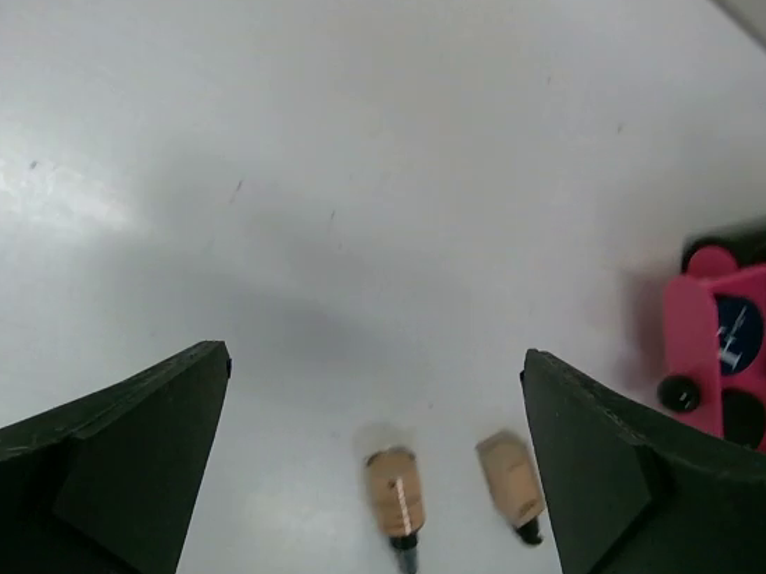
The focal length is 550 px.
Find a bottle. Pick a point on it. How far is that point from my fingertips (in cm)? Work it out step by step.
Where the fingertips would meet: pixel (371, 358), depth ≈ 14.9 cm
Bottle: pixel (392, 474), depth ≈ 38.3 cm
Ahead = object depth - fingertip depth = 38.3 - 14.9 = 23.4 cm
Right of the fingertips ≈ 0.5 cm
Down from the fingertips ≈ 10.7 cm
Total distance = √(ahead² + right² + down²) = √(23.4² + 0.5² + 10.7²) = 25.7 cm
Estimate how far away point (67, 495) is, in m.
0.079
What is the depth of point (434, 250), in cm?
40.5
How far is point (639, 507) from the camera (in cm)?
7.9
